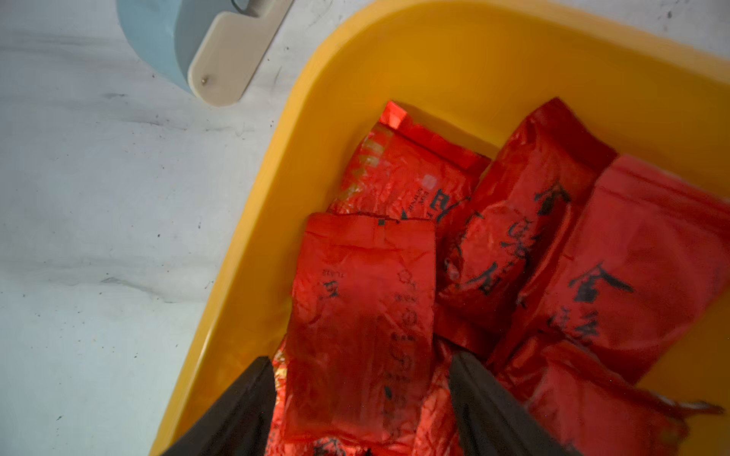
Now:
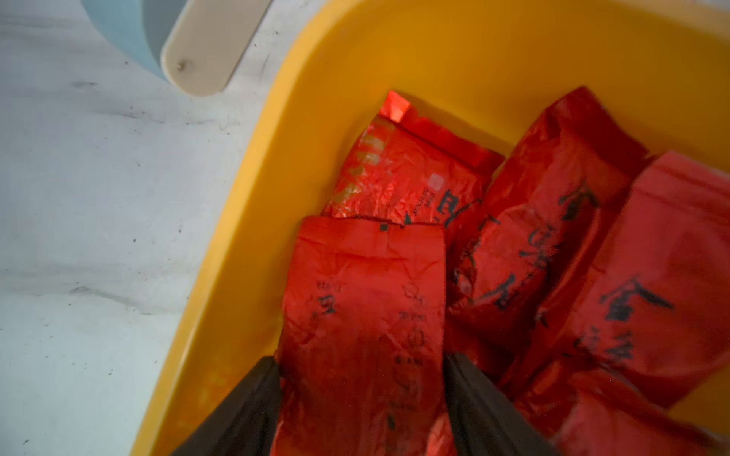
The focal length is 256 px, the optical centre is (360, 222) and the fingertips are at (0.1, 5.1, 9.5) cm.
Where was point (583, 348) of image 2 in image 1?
[555, 326]
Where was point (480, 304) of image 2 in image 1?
[467, 289]
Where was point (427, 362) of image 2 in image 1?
[419, 339]
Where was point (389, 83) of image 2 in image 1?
[389, 94]
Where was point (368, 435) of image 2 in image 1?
[368, 404]
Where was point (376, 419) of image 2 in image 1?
[375, 390]
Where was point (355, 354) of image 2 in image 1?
[357, 332]
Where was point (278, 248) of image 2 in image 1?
[288, 241]
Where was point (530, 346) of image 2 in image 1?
[511, 326]
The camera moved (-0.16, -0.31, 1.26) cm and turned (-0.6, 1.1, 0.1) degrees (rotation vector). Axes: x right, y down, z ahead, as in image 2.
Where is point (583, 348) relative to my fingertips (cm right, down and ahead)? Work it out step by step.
Same point in image 1: (555, 326)
Lens distortion: small
Corrected for the turn = (555, 326) rotated by (0.6, -1.1, -0.1) degrees = (547, 321)
Shift in x = 547 − 583 = -36 px
Pixels from centre = 547 − 360 = 187 px
Depth = (focal length × move right − pixels from centre × move ahead) ÷ shift = (256 × (-0.16) − 187 × 1.26) ÷ (-36) = (-40.96 − 235.62) ÷ (-36) = -276.58 ÷ (-36) = 7.7 cm
Right of the camera ≈ 6.7 cm
Down from the camera ≈ 3.5 cm
Offset = (right, down, depth) − fingertips = (6.7, 3.5, 7.7) − (0.1, 5.1, 9.5) = (6.6, -1.6, -1.8) cm
Would closing now pinch that exact spot? no
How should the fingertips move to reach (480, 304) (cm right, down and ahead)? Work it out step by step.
Same point in image 1: (467, 289)
Lens distortion: small
Corrected for the turn = (467, 289) rotated by (0.6, -1.1, -0.1) degrees = (461, 285)
Shift in x = 461 − 480 = -19 px
Pixels from centre = 461 − 360 = 101 px
Depth = (focal length × move right − pixels from centre × move ahead) ÷ shift = (256 × (-0.16) − 101 × 1.26) ÷ (-19) = (-40.96 − 127.26) ÷ (-19) = -168.22 ÷ (-19) = 8.9 cm
Right of the camera = (x − centre x) × depth ÷ focal length = (480 − 360) × 8.9 ÷ 256 = 4.2 cm
Down from the camera = (y − centre y) × depth ÷ focal length = (304 − 222) × 8.9 ÷ 256 = 2.9 cm
Offset = (right, down, depth) − fingertips = (4.2, 2.9, 8.9) − (0.1, 5.1, 9.5) = (4.1, -2.2, -0.6) cm
Would closing now pinch that exact spot? no
